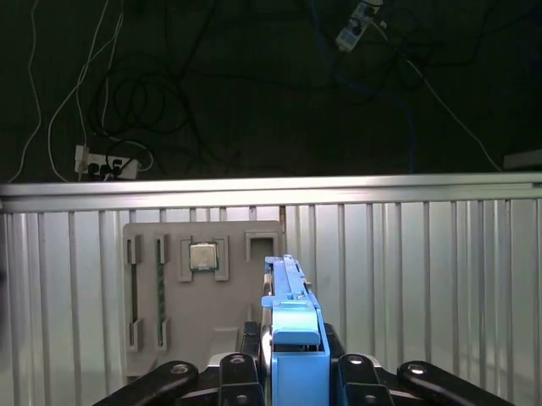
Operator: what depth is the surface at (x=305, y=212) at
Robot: approx. 17.9 inches
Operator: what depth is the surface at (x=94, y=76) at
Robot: approx. 49.2 inches
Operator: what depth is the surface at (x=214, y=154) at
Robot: approx. 49.9 inches
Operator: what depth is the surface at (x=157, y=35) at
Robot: approx. 49.3 inches
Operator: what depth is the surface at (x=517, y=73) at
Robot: approx. 52.3 inches
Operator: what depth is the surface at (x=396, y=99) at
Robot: approx. 51.4 inches
